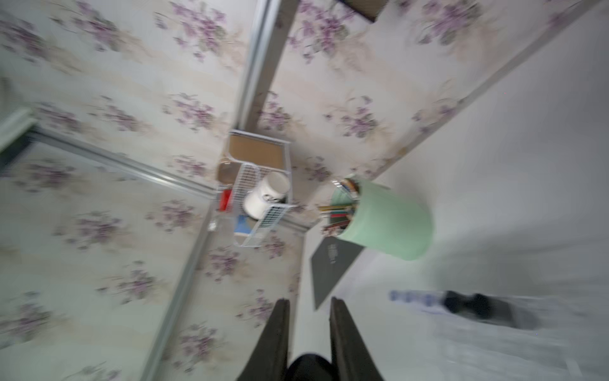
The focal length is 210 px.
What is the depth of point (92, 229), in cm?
64.7
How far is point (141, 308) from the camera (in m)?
0.620
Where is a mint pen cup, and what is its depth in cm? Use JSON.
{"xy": [390, 226], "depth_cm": 35.0}
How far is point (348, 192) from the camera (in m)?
0.333
